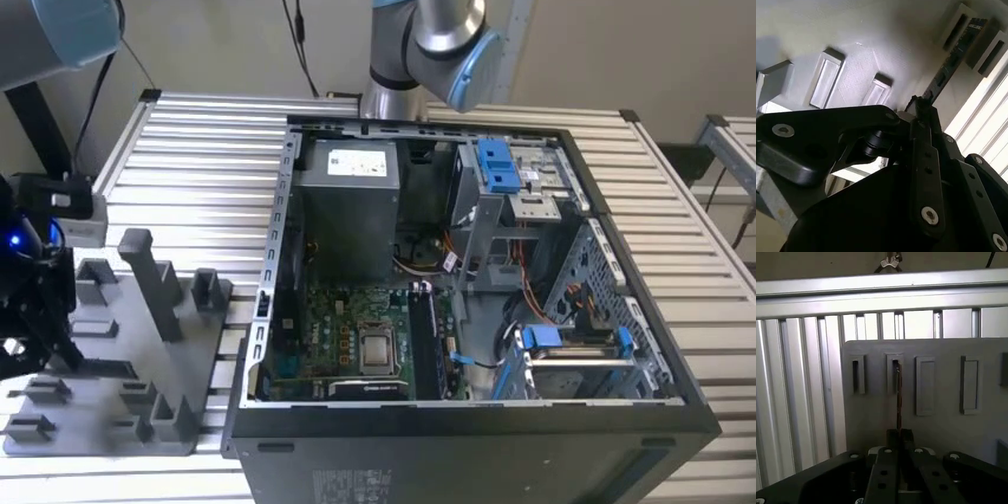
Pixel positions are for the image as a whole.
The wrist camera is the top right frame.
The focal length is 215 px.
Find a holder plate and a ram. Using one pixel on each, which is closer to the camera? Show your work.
Holder plate: at (850, 35), depth ≈ 17.8 cm
Ram: at (950, 63), depth ≈ 15.2 cm
Compare the depths: 15.2 < 17.8
Answer: ram
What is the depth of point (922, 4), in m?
0.169
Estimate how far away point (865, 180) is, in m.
0.076
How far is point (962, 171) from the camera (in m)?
0.090
